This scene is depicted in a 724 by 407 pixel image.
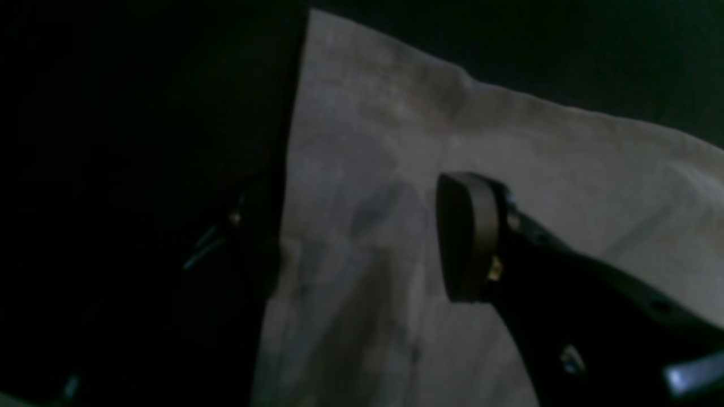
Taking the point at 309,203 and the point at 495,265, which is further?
the point at 309,203

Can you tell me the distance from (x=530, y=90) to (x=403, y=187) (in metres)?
0.07

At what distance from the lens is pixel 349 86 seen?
0.392 feet

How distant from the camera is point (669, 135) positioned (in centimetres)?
15.6

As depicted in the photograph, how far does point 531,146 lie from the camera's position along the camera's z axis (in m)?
0.14

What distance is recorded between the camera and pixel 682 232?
0.527 ft

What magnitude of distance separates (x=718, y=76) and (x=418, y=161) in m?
0.18

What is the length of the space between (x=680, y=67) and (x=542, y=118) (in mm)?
92

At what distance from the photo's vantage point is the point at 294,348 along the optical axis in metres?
0.12

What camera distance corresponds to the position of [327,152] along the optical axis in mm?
119

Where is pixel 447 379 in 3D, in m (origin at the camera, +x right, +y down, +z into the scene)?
(0.034, 0.075, 0.132)

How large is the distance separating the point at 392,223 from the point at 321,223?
0.03 m

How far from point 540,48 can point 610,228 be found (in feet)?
0.30

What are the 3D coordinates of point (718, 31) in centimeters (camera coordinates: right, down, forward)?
(19.1, -9.6, 16.2)

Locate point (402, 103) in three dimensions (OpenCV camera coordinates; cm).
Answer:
(1.4, -4.1, 12.3)

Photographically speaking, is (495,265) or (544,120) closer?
(495,265)

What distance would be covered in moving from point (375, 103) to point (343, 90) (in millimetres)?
13

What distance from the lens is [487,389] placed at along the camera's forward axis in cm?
13.6

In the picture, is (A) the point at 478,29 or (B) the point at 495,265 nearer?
(B) the point at 495,265

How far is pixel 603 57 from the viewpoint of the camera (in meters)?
0.15

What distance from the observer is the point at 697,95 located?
0.525 ft
